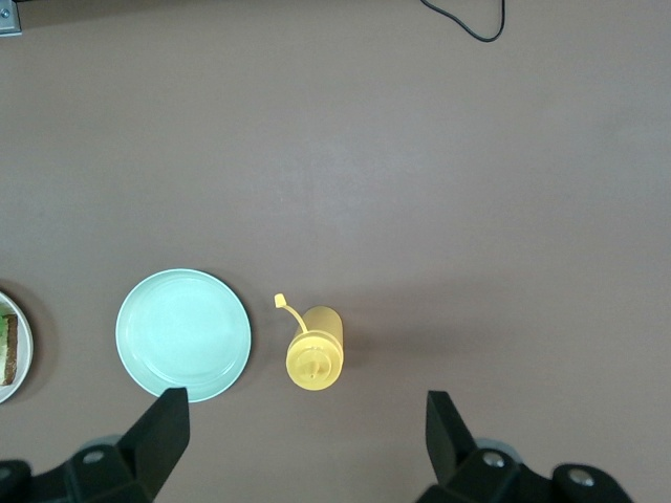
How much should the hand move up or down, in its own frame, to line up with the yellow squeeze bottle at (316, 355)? It's 8.1 cm down in the gripper's frame.
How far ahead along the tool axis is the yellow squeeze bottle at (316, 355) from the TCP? 26.3 cm from the fingertips.
